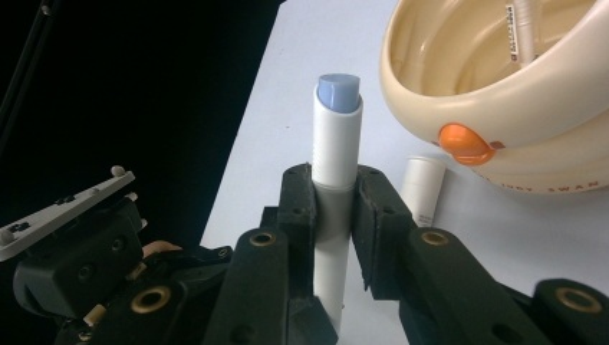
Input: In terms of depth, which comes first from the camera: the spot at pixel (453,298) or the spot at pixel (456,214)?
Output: The spot at pixel (453,298).
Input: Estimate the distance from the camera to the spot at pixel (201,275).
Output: Around 155 millimetres.
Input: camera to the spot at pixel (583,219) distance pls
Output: Around 147 millimetres.
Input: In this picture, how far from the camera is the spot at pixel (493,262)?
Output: Around 171 millimetres.
